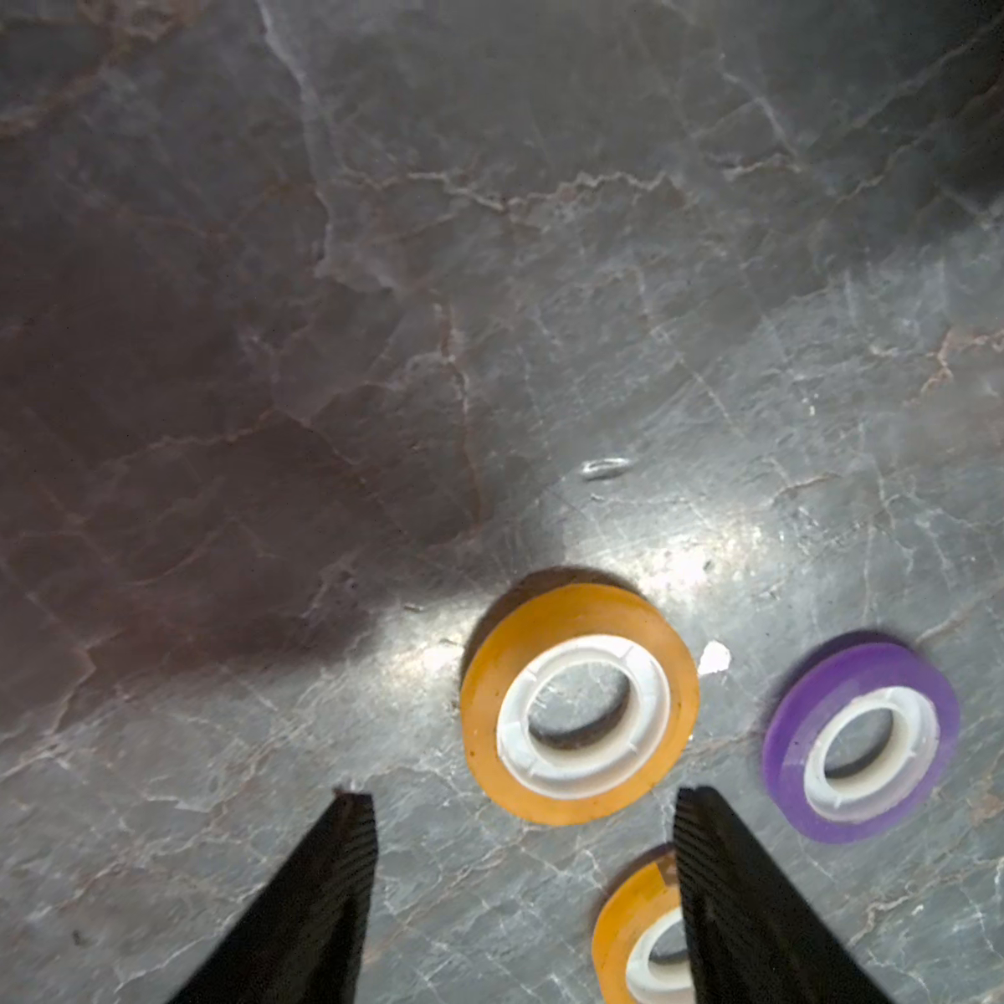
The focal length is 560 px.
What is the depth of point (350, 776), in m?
0.126
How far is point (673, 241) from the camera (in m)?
0.107
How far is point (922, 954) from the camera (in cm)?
19.0
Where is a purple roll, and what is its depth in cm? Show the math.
Position in the image: (869, 678)
Endpoints: (794, 828), (921, 659)
Size in the image = √((921 - 794)² + (828 - 659)²) = 211 px
Physical size ≈ 5.3 cm
Depth = focal length × physical size / size in the image = 560 × 5.3 / 211 = 14.1 cm
